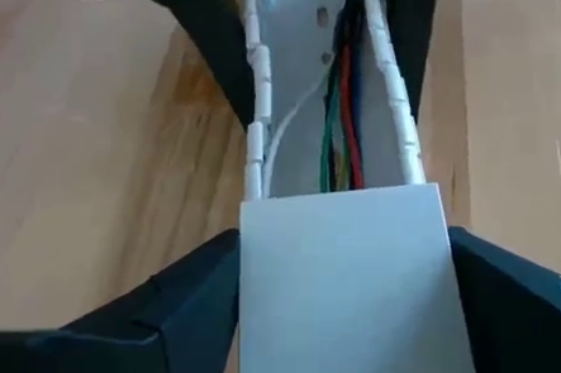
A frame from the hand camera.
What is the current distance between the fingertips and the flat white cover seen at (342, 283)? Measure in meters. That's about 0.025 meters.
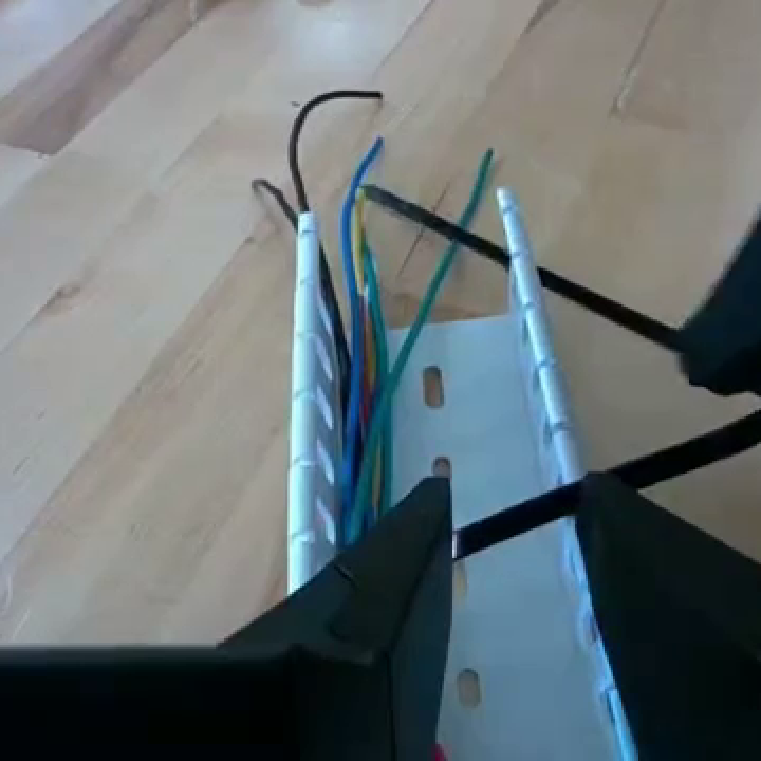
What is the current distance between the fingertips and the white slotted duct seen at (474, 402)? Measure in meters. That's about 0.080 meters.
